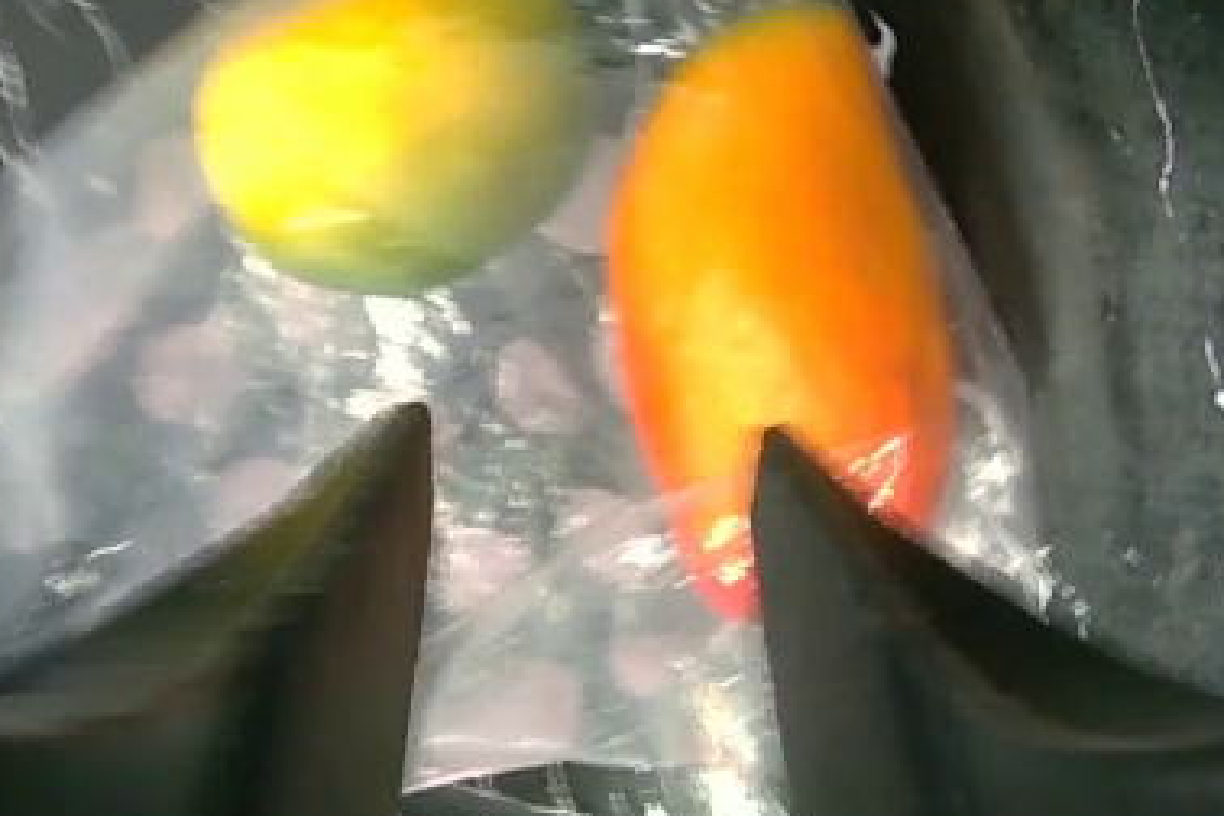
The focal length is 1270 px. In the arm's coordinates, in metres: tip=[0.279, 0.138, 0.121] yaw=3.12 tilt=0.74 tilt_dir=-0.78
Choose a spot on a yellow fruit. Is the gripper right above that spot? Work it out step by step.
Yellow fruit: at (390, 111)
Spot straight below the gripper: (807, 277)
Gap right in the image: about -0.069 m
Gap up in the image: about 0.022 m
Image right, in the arm's axes = (cos(yaw), sin(yaw)) = (cos(3.12), sin(3.12)) = (-1.000, 0.022)
Image up, in the arm's axes = (-sin(yaw), cos(yaw)) = (-0.022, -1.000)
Move = gap right * image right + gap up * image up = -0.069 * (-1.000, 0.022) + 0.022 * (-0.022, -1.000) = (0.069, -0.024) m
Target = tip + move = (0.279, 0.138) + (0.069, -0.024) = (0.348, 0.114) m
Distance to move = sqrt(0.069^2 + (-0.024)^2) = 0.073 m
Lined up (within 0.02 m)? 0.073 >= 0.02, so no
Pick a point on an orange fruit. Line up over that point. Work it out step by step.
Orange fruit: at (778, 302)
Spot straight below the gripper: (807, 277)
Gap right in the image: about -0.004 m
Gap up in the image: about -0.004 m
Image right, in the arm's axes = (cos(yaw), sin(yaw)) = (cos(3.12), sin(3.12)) = (-1.000, 0.022)
Image up, in the arm's axes = (-sin(yaw), cos(yaw)) = (-0.022, -1.000)
Move = gap right * image right + gap up * image up = -0.004 * (-1.000, 0.022) + (-0.004) * (-0.022, -1.000) = (0.004, 0.004) m
Target = tip + move = (0.279, 0.138) + (0.004, 0.004) = (0.283, 0.142) m
Distance to move = sqrt(0.004^2 + 0.004^2) = 0.006 m
Already lined up (within 0.02 m)? 0.006 < 0.02, so yes
